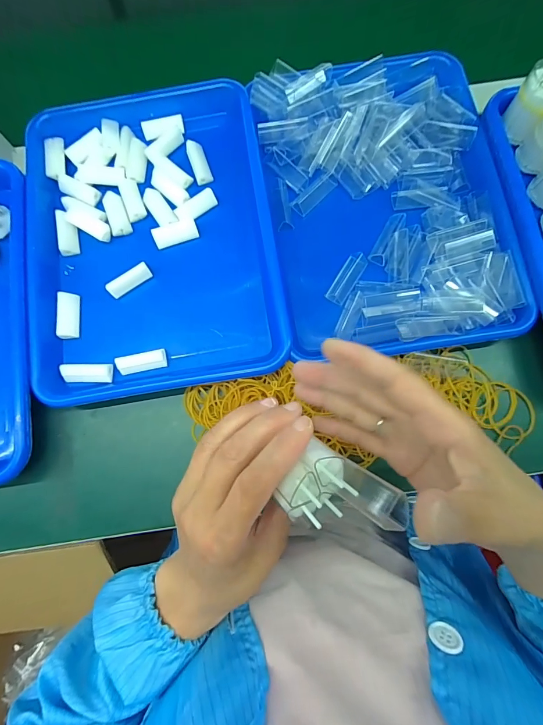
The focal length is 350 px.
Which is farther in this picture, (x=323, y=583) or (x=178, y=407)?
(x=178, y=407)

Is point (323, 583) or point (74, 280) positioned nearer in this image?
point (323, 583)

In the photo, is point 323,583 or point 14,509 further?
point 14,509

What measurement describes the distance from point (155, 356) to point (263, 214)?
178mm

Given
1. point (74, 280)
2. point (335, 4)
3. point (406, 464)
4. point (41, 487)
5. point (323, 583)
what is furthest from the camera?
point (335, 4)

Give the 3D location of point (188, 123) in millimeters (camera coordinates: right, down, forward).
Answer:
(-97, -280, 412)

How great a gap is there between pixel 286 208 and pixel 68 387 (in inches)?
11.35

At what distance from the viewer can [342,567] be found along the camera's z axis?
1.002ft

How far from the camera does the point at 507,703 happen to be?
19.1 centimetres

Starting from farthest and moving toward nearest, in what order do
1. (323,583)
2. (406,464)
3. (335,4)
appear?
1. (335,4)
2. (323,583)
3. (406,464)

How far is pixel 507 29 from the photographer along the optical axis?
0.56m

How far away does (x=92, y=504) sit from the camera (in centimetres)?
34.7

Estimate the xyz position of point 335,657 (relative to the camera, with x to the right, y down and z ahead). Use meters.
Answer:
(0.040, 0.182, 0.218)

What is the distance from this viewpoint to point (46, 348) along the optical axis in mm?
343

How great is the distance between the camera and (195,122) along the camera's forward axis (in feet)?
1.35

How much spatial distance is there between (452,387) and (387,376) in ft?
0.61

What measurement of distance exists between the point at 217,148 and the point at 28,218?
0.21m

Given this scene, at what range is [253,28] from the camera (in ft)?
2.19

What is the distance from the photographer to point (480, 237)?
34.4cm

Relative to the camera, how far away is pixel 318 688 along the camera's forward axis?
0.20 m

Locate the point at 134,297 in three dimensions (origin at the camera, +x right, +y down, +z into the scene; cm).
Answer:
(-14.3, -6.8, 36.8)

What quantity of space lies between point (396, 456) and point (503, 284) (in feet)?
0.73

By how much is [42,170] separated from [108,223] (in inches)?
3.87
